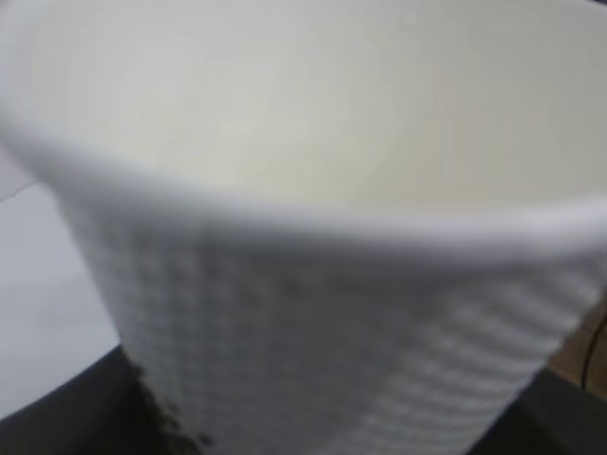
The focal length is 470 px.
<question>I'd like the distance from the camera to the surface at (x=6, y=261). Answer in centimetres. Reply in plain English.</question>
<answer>Seen from the camera, the surface at (x=6, y=261) lies at a depth of 45.0 centimetres.</answer>
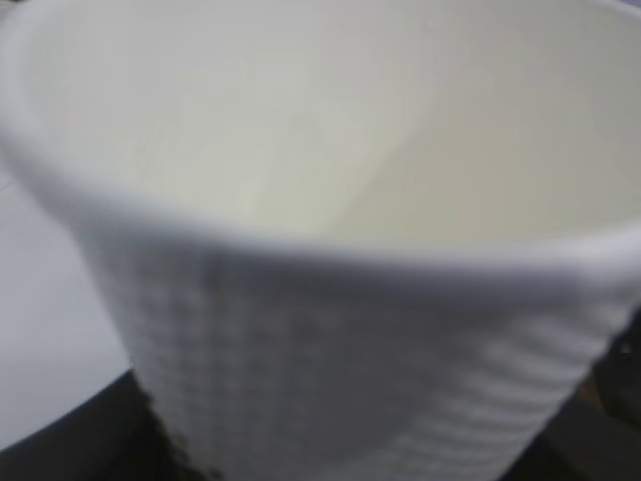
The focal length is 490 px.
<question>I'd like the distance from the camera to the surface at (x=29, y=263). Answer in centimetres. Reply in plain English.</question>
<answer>Seen from the camera, the surface at (x=29, y=263) lies at a depth of 50.9 centimetres.</answer>
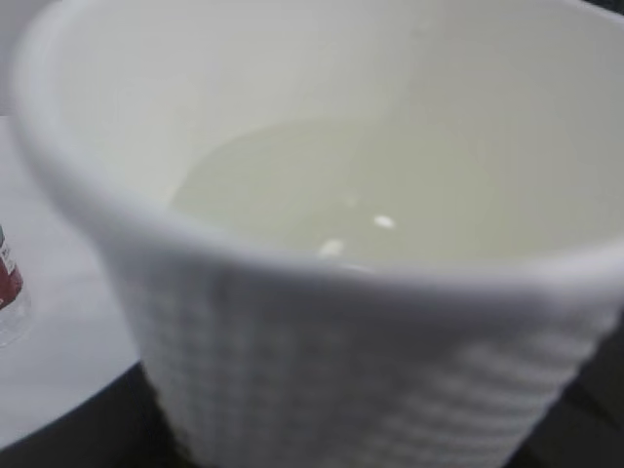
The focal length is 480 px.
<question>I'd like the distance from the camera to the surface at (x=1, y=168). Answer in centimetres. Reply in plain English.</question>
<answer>Seen from the camera, the surface at (x=1, y=168) lies at a depth of 57.6 centimetres.</answer>
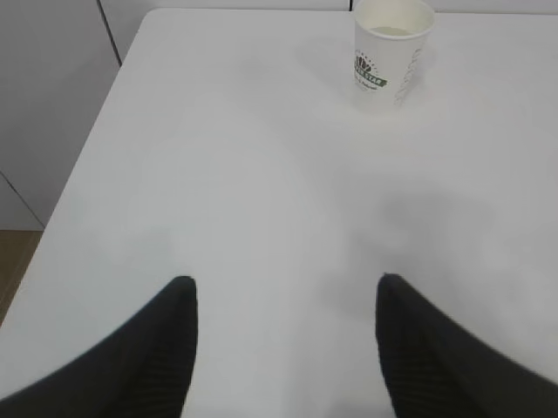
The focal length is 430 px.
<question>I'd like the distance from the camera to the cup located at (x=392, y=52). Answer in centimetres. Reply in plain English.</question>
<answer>Seen from the camera, the cup located at (x=392, y=52) lies at a depth of 44.7 centimetres.</answer>
